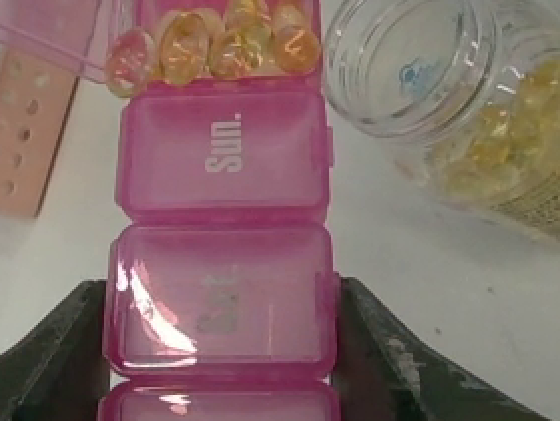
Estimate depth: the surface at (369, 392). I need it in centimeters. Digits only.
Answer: 10.4
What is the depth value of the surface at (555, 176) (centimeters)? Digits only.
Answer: 17.3
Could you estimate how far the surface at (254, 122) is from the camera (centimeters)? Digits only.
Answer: 14.6
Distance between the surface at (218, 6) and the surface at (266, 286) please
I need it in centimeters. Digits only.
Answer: 6.5
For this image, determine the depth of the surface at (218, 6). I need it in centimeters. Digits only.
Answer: 16.4
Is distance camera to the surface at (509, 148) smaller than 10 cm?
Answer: no
